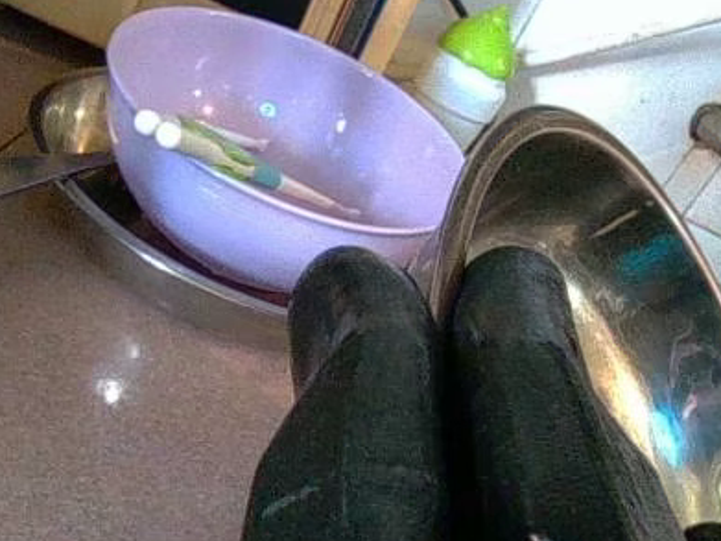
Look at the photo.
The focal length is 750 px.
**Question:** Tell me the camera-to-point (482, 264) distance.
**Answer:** 9.9cm

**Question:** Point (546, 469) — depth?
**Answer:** 6.1cm

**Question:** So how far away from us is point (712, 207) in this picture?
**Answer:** 58.3cm

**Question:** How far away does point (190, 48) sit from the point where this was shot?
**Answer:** 29.8cm

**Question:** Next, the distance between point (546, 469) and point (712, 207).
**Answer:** 58.9cm

